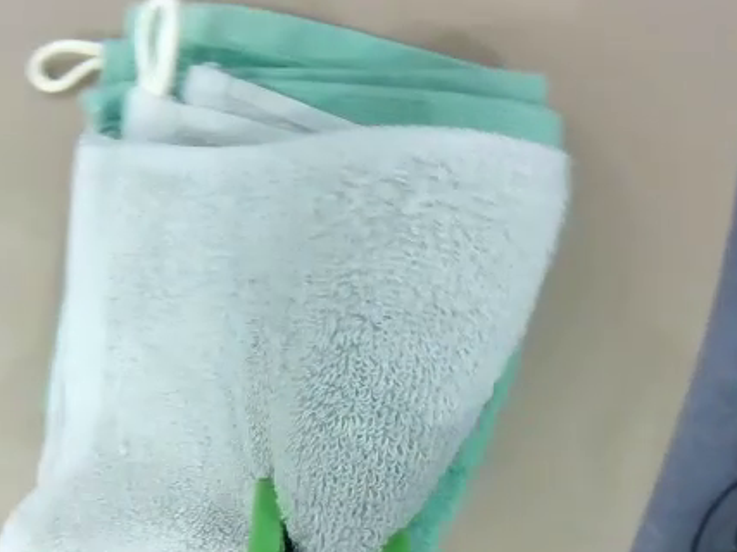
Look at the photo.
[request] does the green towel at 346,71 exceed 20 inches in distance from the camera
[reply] no
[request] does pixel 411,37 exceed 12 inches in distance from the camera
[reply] no
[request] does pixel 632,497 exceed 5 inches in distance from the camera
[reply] yes
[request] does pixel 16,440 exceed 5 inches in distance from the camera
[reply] yes
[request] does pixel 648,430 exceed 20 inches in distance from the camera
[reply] no
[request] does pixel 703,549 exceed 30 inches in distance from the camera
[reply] yes
